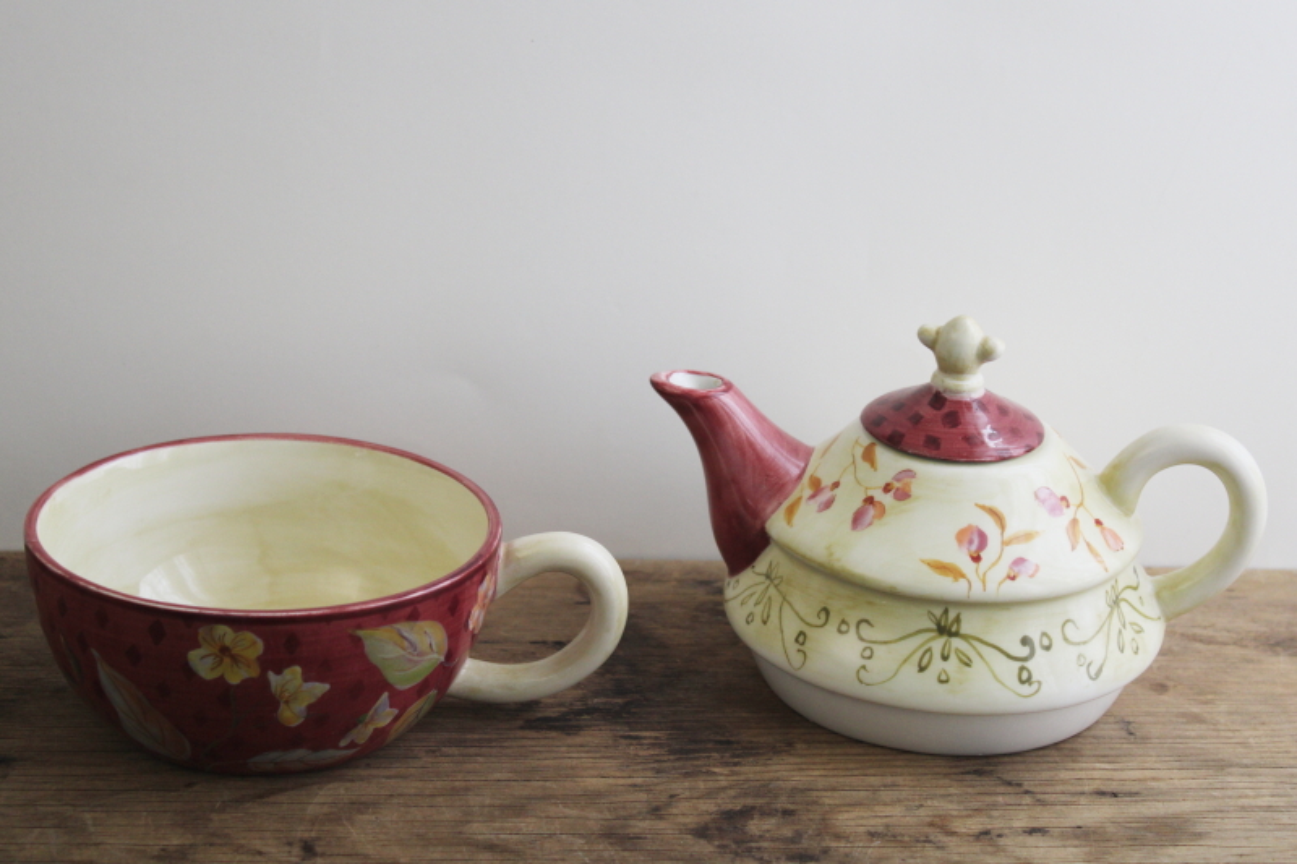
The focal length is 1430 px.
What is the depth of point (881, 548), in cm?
41.4
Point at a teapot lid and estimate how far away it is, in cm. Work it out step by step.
Pixel: (955, 404)
Edge pixels: (874, 399), (1043, 425)
Apparent size = sqrt((1043 - 874)^2 + (425 - 399)^2) = 171 px
True size: about 5.2 cm
Depth = focal length * true size / apparent size = 1430 * 5.2 / 171 = 43.5 cm
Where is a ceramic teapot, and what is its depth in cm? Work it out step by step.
Pixel: (949, 555)
Edge pixels: (715, 526), (1221, 589)
Apparent size = sqrt((1221 - 715)^2 + (589 - 526)^2) = 510 px
True size: about 15.1 cm
Depth = focal length * true size / apparent size = 1430 * 15.1 / 510 = 42.3 cm
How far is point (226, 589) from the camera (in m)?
0.478
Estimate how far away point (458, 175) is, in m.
0.516
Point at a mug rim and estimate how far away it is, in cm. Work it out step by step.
Pixel: (269, 615)
Edge pixels: (23, 537), (500, 537)
Apparent size = 500 - 23 = 477 px
True size: about 13.1 cm
Depth = focal length * true size / apparent size = 1430 * 13.1 / 477 = 39.3 cm
